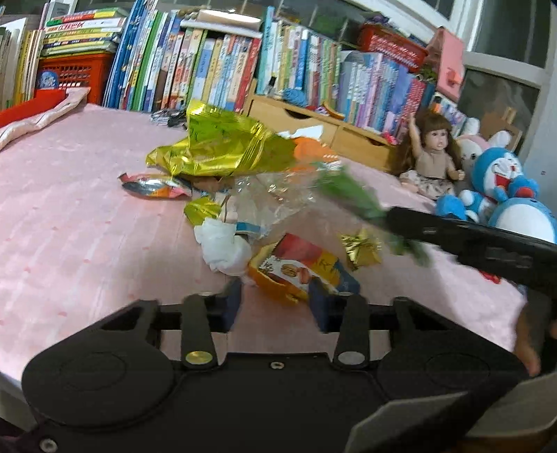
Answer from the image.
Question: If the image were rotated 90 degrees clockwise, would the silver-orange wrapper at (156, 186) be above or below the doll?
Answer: above

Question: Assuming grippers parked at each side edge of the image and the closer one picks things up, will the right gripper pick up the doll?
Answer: yes

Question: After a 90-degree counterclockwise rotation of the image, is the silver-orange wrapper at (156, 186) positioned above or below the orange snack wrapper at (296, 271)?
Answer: below

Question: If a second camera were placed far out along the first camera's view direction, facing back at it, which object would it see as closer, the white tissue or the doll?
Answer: the doll

